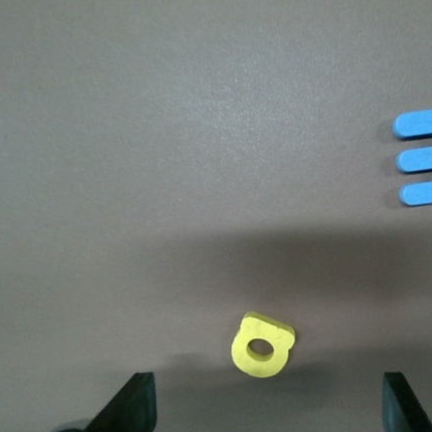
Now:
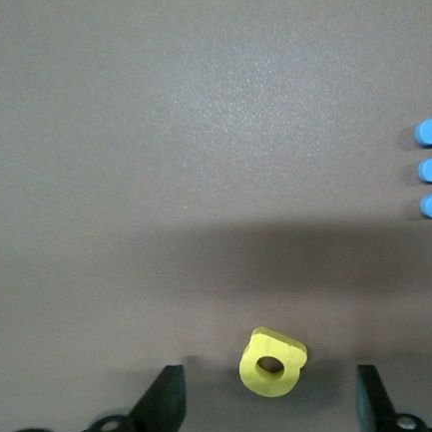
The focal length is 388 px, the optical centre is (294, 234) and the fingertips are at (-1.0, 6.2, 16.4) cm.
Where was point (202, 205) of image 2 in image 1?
[194, 197]
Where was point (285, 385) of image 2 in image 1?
[275, 366]
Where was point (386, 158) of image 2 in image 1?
[366, 150]
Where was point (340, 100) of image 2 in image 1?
[322, 97]
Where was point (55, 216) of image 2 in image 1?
[57, 209]
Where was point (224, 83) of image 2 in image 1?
[214, 83]
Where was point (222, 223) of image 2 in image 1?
[214, 215]
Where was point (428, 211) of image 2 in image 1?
[406, 199]
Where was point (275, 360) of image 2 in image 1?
[265, 342]
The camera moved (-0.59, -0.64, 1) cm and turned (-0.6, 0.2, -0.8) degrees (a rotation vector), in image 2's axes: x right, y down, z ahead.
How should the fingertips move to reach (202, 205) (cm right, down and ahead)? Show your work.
Match in image 1: (194, 197)
Lens distortion: small
With the camera's turn undone = (194, 197) rotated by (0.6, -0.2, 0.8) degrees = (193, 191)
Shift in y = 191 - 205 = -14 px
Pixels from centre = 191 - 234 = -43 px
Depth = (focal length * move down - pixels from centre * move ahead) / shift = (388 * (-0.64) - (-43) * 1) / (-14) = (-248.32 - (-43)) / (-14) = -205.32 / (-14) = 14.7 cm
Right of the camera = (x - centre x) * depth / focal length = (202 - 294) * 14.7 / 388 = -3.5 cm
Down from the camera = (y - centre y) * depth / focal length = (205 - 234) * 14.7 / 388 = -1.1 cm
From the fingertips = (right, down, depth) - fingertips = (-3.5, -1.1, 14.7) - (-1.0, 6.2, 16.4) = (-2.5, -7.3, -1.7) cm
Between the fingers? no
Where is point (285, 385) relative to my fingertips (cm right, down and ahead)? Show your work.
Match in image 1: (275, 366)
Lens distortion: small
With the camera's turn undone = (275, 366) rotated by (0.6, -0.2, 0.8) degrees = (272, 361)
Shift in y = 361 - 385 = -24 px
Pixels from centre = 361 - 234 = 127 px
Depth = (focal length * move down - pixels from centre * move ahead) / shift = (388 * (-0.64) - 127 * 1) / (-24) = (-248.32 - 127) / (-24) = -375.32 / (-24) = 15.6 cm
Right of the camera = (x - centre x) * depth / focal length = (285 - 294) * 15.6 / 388 = -0.4 cm
Down from the camera = (y - centre y) * depth / focal length = (385 - 234) * 15.6 / 388 = 6.1 cm
From the fingertips = (right, down, depth) - fingertips = (-0.4, 6.1, 15.6) - (-1.0, 6.2, 16.4) = (0.6, -0.1, -0.8) cm
Between the fingers? yes
